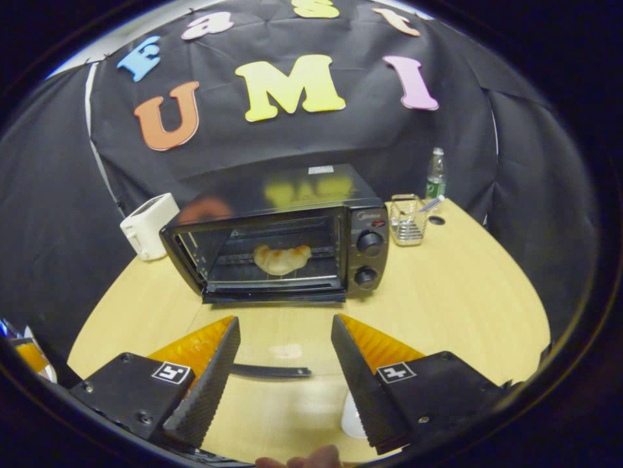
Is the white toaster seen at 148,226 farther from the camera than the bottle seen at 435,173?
No.

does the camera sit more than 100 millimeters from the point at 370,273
Yes.

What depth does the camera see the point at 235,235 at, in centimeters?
46.8 centimeters.

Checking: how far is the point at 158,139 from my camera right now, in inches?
22.0 inches.

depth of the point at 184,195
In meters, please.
0.705 meters.

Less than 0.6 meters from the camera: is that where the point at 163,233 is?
Yes.

